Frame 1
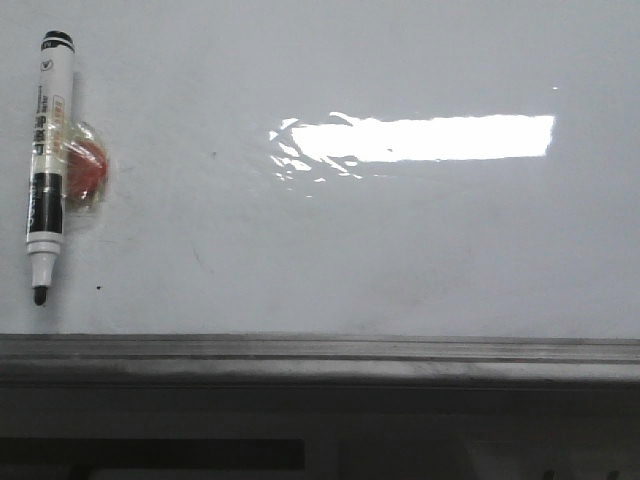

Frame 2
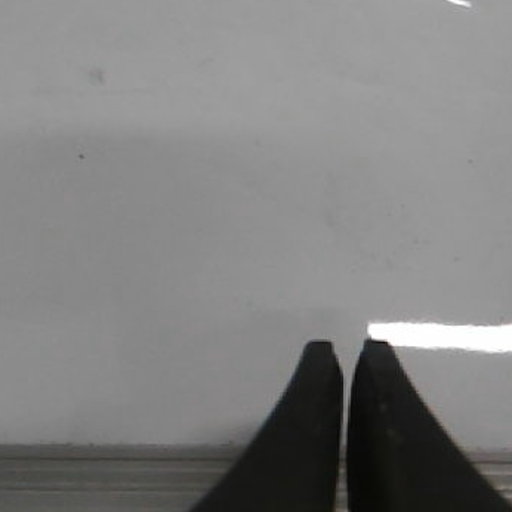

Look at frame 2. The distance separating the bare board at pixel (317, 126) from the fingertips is 6.8cm.
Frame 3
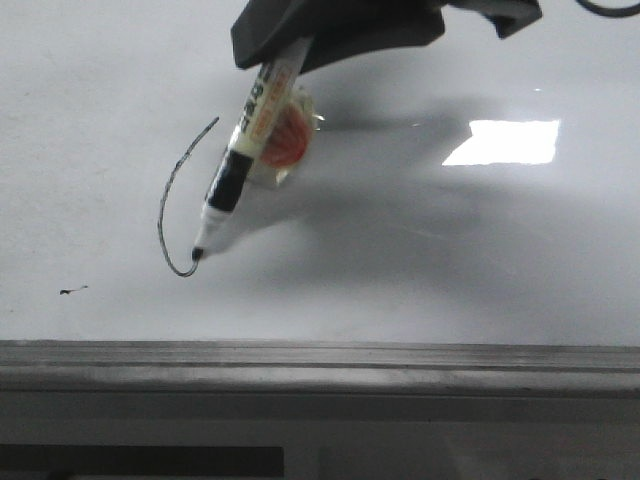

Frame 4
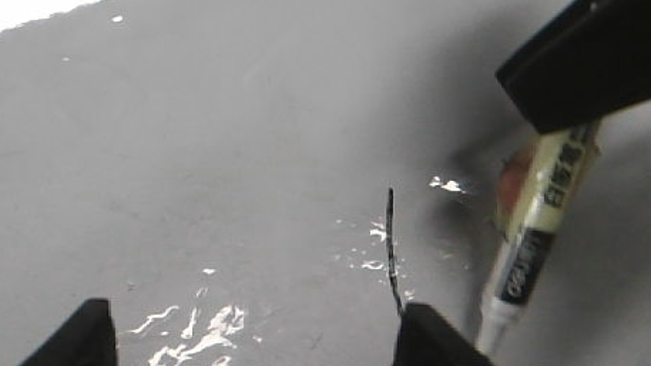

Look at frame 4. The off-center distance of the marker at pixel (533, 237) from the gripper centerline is 8.9cm to the right.
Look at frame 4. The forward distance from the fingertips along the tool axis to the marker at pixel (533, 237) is 9.9cm.
